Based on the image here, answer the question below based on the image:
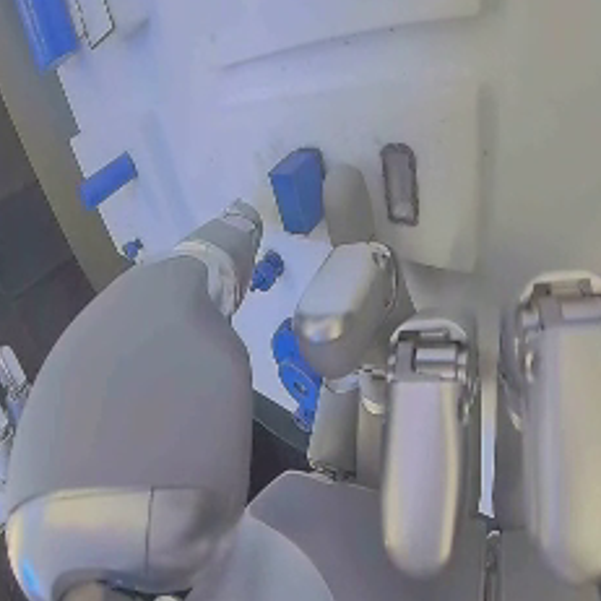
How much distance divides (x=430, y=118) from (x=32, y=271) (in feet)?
4.185

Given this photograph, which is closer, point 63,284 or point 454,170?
point 454,170

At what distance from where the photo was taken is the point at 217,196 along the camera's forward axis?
19.3 centimetres

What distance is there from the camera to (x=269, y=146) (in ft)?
0.475

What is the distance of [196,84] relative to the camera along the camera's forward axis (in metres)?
0.155

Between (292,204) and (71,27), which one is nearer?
(292,204)

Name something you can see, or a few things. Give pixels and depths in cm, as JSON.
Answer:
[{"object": "small blue block", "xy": [295, 186], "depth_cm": 12.0}]

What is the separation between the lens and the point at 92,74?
213 millimetres

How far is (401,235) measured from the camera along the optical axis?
4.91 inches

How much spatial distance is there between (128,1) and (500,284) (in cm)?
19.6

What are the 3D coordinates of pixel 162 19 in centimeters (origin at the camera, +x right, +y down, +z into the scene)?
(-6.8, -10.9, 14.4)

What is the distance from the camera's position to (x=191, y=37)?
5.47 inches

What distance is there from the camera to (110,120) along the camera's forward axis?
0.733ft

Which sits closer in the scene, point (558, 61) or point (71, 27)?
point (558, 61)

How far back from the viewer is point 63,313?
44.46 inches

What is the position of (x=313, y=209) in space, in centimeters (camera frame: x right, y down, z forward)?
(0.5, -2.7, 12.7)

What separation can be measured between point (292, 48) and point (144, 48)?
10.4 centimetres
